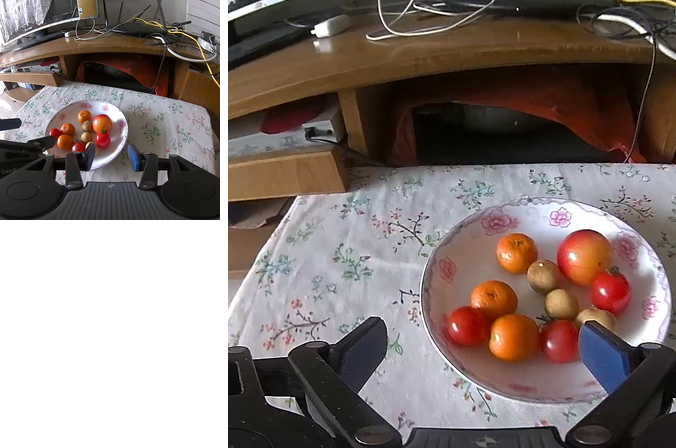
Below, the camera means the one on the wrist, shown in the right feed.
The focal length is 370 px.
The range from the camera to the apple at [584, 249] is 24.8 cm.
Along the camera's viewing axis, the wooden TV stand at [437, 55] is 32.2 cm out.
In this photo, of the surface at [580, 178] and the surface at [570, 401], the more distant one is the surface at [580, 178].
